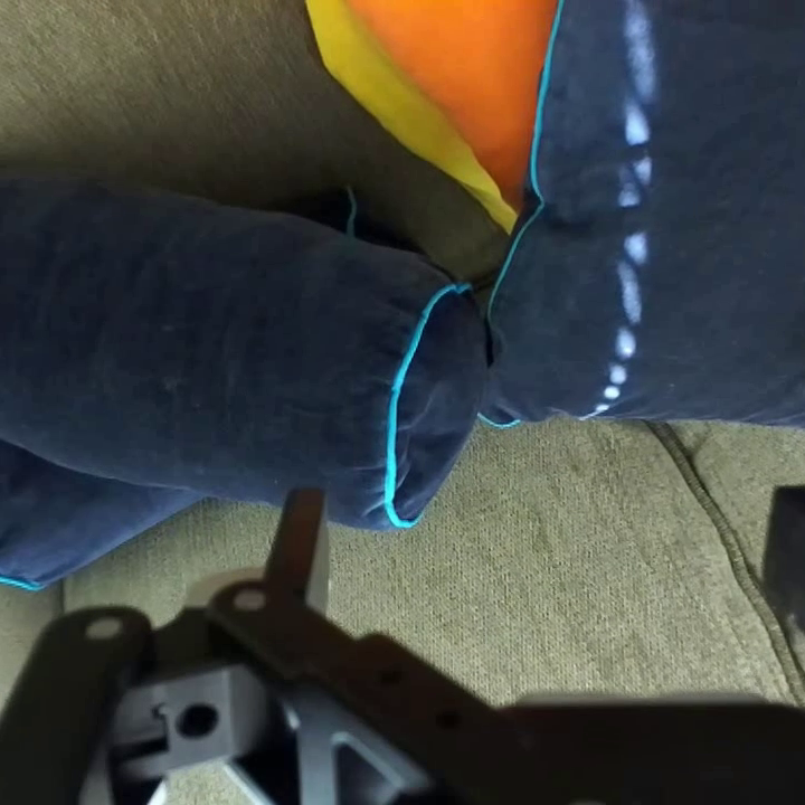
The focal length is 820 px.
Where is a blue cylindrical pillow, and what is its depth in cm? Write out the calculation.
Pixel: (158, 347)
Opposite edges: (141, 484), (194, 200)
Span in pixels = √((194 - 141)² + (484 - 200)²) = 289 px
True span ≈ 17.6 cm
Depth = focal length · true span / span in pixels = 820 · 17.6 / 289 = 49.9 cm
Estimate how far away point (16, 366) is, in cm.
48.9
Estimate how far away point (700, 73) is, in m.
0.357
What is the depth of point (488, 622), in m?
0.601
